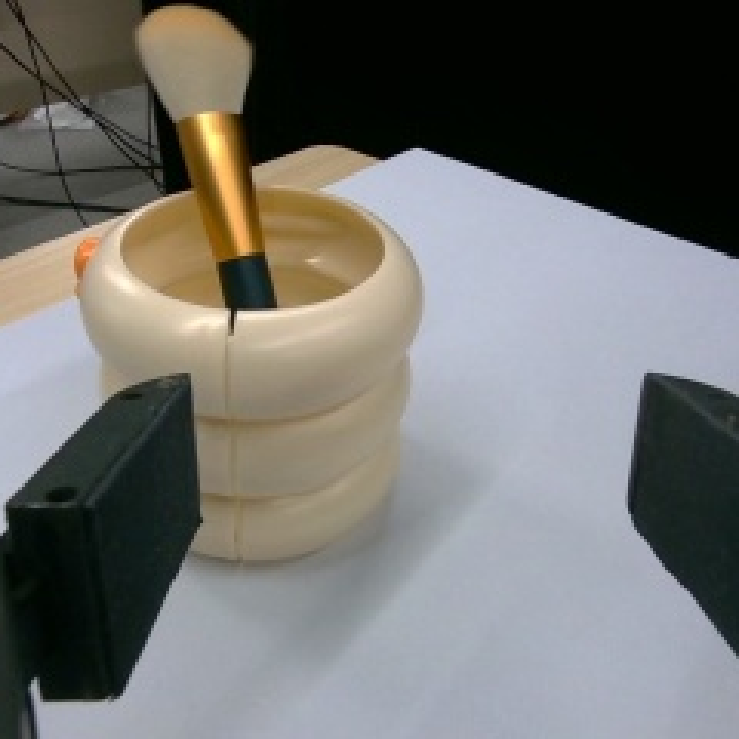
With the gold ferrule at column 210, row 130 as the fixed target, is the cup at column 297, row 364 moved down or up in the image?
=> up
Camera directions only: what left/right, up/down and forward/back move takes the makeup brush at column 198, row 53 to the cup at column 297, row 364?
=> 1 in right / 4 in down / 1 in back
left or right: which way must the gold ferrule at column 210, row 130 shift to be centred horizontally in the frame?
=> right
